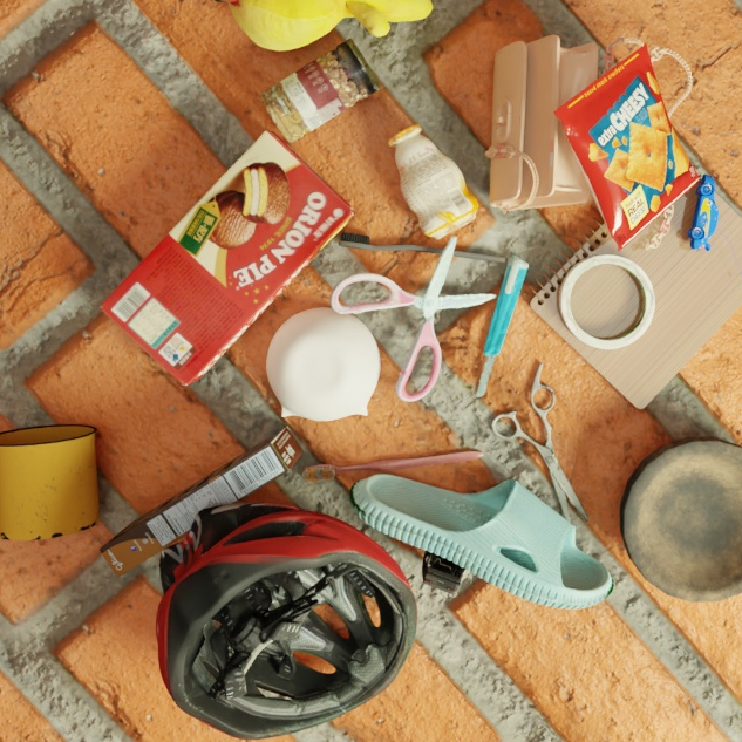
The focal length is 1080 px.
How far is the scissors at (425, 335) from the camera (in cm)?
105.3
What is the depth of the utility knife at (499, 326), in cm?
108.4
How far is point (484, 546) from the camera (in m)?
1.01
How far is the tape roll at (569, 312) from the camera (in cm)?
106.2
